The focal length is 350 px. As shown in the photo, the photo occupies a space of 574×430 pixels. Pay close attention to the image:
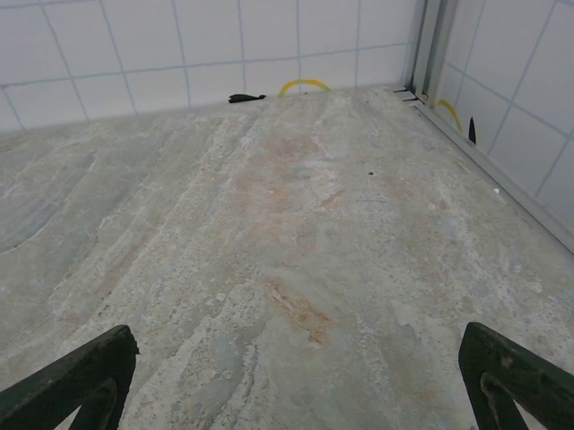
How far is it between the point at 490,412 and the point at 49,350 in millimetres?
218

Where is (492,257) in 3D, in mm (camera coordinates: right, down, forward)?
(136, 28, 233)

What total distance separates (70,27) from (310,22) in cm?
27.2

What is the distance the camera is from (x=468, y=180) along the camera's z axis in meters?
0.296

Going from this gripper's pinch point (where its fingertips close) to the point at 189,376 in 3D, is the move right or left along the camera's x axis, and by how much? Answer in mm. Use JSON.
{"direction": "left", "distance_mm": 55}

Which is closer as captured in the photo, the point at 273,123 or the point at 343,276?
the point at 343,276

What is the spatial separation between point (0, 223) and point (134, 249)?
126mm

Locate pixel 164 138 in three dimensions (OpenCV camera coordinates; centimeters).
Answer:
(-13.3, -8.2, 37.0)

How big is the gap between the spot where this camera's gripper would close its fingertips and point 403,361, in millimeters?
114

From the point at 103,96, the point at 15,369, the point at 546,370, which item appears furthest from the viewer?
the point at 103,96

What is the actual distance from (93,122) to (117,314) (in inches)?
11.26

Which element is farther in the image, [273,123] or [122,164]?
[273,123]

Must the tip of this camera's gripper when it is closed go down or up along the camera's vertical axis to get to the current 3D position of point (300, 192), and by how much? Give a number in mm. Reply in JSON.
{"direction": "up", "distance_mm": 54}

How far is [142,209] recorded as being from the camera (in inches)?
11.25

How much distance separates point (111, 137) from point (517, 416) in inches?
16.08

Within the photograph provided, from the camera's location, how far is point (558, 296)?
0.210 metres

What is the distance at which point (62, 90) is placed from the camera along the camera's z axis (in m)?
0.423

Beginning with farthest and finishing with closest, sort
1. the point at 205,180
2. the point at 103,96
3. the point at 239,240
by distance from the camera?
the point at 103,96 → the point at 205,180 → the point at 239,240

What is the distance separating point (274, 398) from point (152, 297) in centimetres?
10.0

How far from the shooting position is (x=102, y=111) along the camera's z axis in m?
0.448

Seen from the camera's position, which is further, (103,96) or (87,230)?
(103,96)

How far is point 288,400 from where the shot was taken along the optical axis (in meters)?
0.172

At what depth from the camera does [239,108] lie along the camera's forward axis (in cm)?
41.5

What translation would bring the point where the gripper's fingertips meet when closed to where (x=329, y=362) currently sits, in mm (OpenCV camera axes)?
(19, 43, 90)

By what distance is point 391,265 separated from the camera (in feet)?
0.761

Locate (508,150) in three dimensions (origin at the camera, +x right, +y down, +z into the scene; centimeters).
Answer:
(23.4, -7.0, 37.3)

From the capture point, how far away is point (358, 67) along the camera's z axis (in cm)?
47.4
